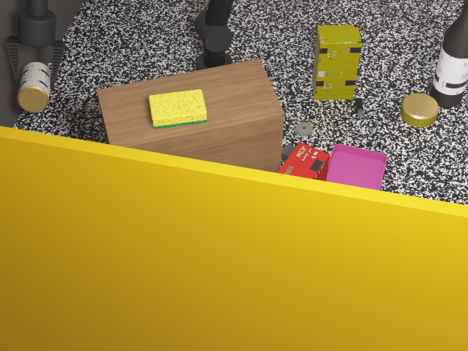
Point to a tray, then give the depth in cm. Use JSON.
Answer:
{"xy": [356, 167], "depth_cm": 173.5}

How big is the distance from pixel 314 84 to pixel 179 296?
0.72 metres

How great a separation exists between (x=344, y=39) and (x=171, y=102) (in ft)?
1.69

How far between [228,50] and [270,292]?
34.30 inches

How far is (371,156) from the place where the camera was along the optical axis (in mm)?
1745

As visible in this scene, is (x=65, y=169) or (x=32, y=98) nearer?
(x=65, y=169)

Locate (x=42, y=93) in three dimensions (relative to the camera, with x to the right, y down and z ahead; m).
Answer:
(-0.411, -0.175, 1.699)

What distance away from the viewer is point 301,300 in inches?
50.47

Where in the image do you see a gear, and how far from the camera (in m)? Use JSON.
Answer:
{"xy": [304, 129], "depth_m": 1.814}

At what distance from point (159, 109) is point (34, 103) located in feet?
1.39

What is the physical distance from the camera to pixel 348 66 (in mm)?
1797

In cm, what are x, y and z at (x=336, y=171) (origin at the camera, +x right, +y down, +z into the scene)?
(22.3, -0.9, 172.7)

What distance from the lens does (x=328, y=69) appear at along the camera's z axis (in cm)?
179.9

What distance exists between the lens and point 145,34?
2.03m

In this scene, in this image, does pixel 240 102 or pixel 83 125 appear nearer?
pixel 240 102

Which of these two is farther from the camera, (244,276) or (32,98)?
(32,98)

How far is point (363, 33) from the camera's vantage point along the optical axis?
2.03m

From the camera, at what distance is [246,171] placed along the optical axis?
1089mm

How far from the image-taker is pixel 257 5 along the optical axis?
210.9 cm
